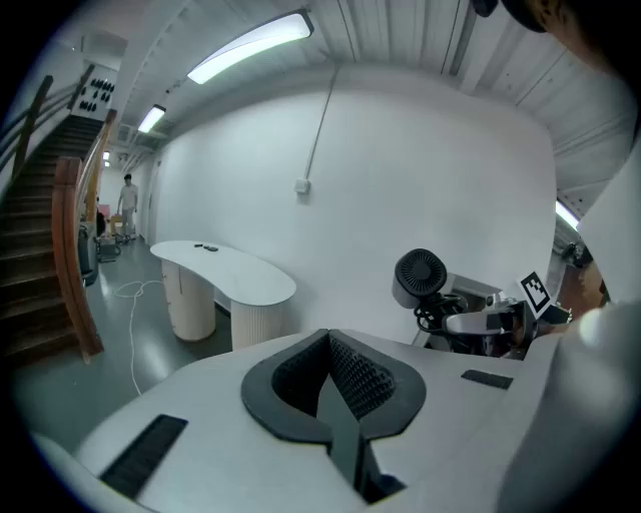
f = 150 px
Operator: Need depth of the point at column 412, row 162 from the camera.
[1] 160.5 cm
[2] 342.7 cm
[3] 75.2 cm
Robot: [3]
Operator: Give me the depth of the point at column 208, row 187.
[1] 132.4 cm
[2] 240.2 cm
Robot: [1]
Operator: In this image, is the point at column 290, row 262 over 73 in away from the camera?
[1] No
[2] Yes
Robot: [1]
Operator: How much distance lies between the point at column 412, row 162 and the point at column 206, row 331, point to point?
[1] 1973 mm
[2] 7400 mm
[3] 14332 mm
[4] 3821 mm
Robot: [1]
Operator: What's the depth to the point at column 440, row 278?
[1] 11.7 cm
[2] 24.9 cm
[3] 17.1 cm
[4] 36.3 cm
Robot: [3]
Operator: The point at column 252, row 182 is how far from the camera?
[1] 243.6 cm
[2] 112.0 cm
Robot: [2]
